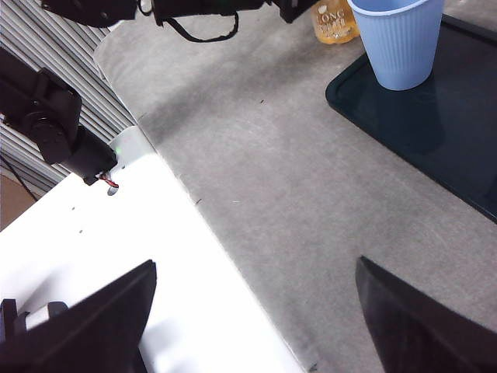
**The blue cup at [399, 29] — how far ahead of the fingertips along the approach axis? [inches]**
Approximately 8.7 inches.

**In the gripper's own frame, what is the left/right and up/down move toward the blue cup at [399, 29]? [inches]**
4.8 inches right; 3.5 inches up.

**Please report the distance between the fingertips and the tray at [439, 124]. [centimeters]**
Approximately 28.8 centimeters.

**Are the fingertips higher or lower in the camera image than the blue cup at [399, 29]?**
Lower.

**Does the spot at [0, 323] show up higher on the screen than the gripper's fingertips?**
No.

